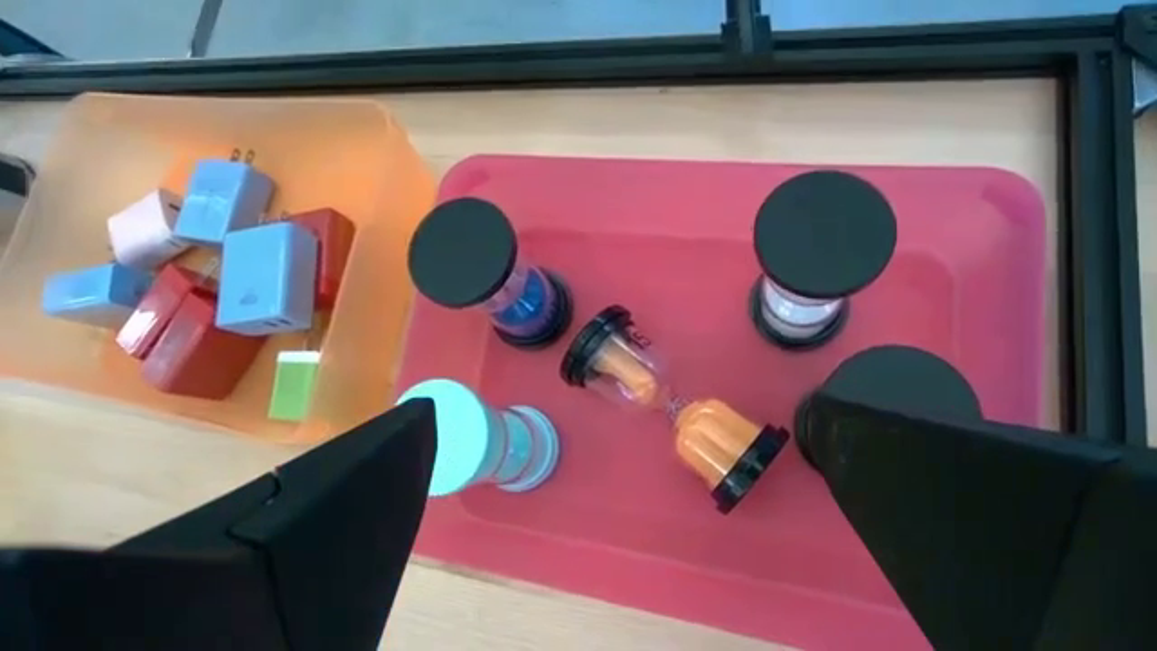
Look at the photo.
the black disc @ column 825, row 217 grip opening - 1.8 inches
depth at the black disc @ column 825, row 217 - 8.0 inches
